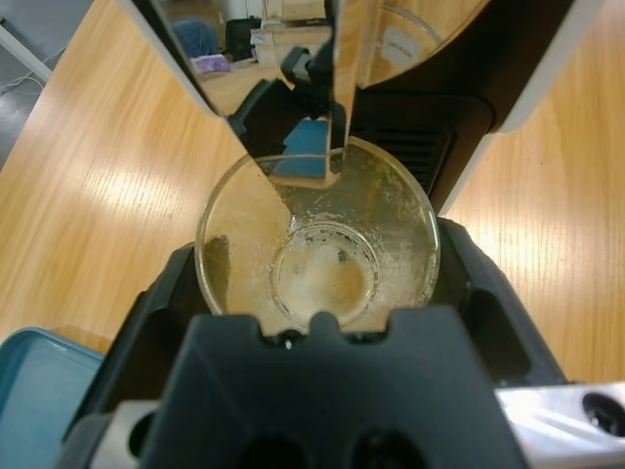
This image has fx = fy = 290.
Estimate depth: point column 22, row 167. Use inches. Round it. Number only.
11
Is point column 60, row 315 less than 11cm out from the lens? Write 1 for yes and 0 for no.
0
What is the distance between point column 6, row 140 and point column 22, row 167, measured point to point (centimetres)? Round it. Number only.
188
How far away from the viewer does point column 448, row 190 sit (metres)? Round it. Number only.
0.12
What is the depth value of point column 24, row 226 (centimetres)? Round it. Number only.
25
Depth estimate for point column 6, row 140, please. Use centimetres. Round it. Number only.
146
